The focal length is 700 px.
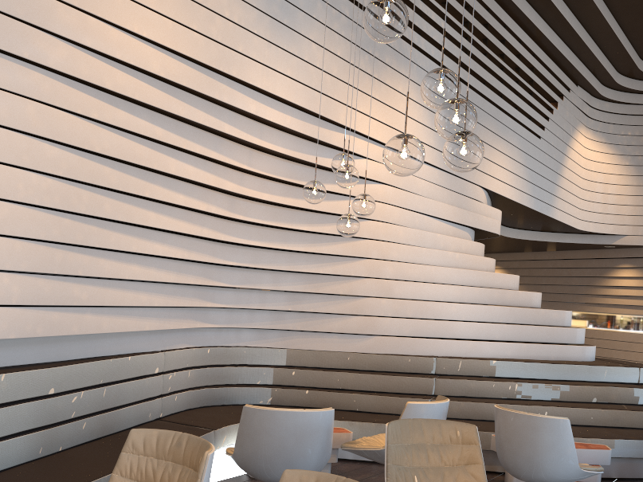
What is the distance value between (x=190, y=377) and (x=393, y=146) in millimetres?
3623

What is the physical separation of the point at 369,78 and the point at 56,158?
3367 millimetres

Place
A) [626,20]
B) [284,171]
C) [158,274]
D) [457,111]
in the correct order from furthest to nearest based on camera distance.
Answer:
[626,20]
[284,171]
[158,274]
[457,111]

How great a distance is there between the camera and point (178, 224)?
4983mm

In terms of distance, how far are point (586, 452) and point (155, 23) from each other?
437cm

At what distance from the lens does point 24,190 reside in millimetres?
3663

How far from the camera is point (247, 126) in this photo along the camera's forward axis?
5.27 m

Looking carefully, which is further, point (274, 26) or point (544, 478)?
point (274, 26)

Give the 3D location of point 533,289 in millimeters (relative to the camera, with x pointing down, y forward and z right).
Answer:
(1109, 16016, 4778)

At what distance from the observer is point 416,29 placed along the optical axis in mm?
7357

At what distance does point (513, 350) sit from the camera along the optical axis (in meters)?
7.09

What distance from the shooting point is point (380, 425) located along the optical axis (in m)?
5.91

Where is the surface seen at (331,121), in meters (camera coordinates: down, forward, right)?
(-1.00, 6.05, 0.08)

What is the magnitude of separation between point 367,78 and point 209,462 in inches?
175

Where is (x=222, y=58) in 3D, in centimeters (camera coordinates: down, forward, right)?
(-122, 486, -67)

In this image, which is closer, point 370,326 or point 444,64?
point 370,326

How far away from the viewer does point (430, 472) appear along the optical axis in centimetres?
381

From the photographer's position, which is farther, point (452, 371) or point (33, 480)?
point (452, 371)

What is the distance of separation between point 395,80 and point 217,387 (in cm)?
334

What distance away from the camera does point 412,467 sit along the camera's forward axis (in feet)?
12.5

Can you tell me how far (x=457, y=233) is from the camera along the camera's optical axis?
815 cm

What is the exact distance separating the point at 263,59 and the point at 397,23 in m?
2.70

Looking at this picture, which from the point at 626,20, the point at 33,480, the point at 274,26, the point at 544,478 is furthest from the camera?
the point at 626,20
